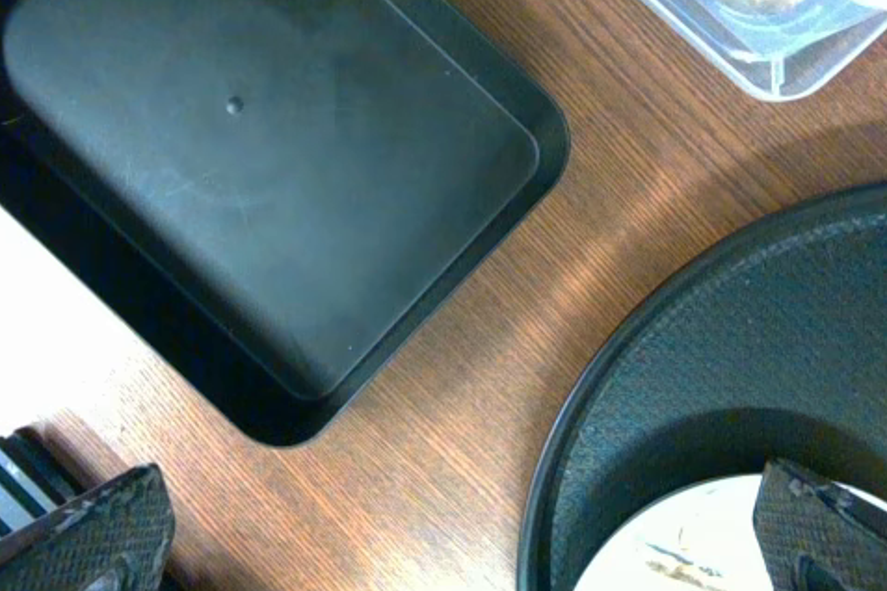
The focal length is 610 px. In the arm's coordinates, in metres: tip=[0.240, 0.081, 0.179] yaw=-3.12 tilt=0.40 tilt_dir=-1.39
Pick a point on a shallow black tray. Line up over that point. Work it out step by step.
Shallow black tray: pixel (811, 352)
Going straight down, the gripper lands at: (492, 327)
Offset right in the picture: about 0.146 m
Offset up in the picture: about -0.009 m
Picture right, in the arm's axes = (cos(yaw), sin(yaw)) = (cos(-3.12), sin(-3.12)) = (-1.000, -0.022)
Picture up, in the arm's axes = (-sin(yaw), cos(yaw)) = (0.022, -1.000)
Move = offset right * picture right + offset up * picture up = 0.146 * (-1.000, -0.022) + (-0.009) * (0.022, -1.000) = (-0.146, 0.006) m
New position = tip + move = (0.240, 0.081) + (-0.146, 0.006) = (0.094, 0.087) m
Distance to move = sqrt((-0.146)^2 + 0.006^2) = 0.146 m
Lined up before the move (within 0.02 m)? 0.146 >= 0.02, so no
